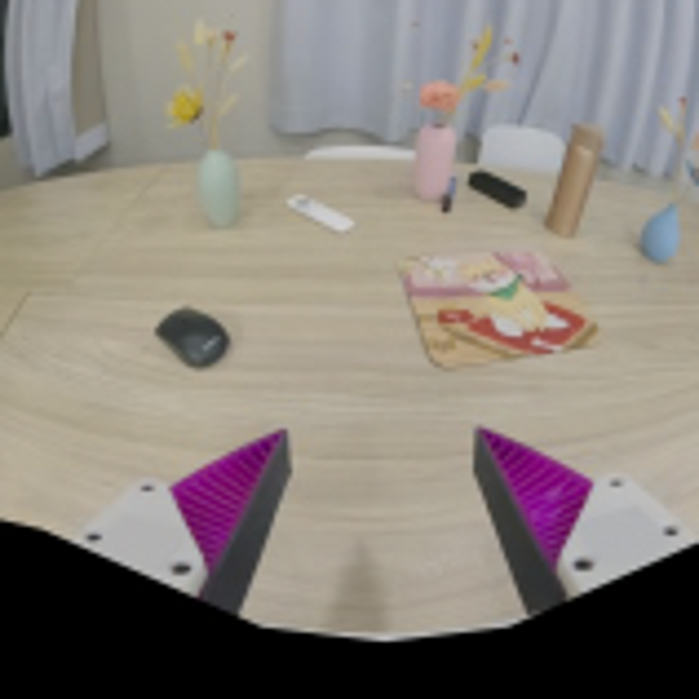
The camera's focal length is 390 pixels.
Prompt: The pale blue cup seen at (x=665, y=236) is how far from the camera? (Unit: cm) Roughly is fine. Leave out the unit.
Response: 52

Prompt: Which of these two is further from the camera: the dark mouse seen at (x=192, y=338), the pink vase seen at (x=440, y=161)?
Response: pink vase

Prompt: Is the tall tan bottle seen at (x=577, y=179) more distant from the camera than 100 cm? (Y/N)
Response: N

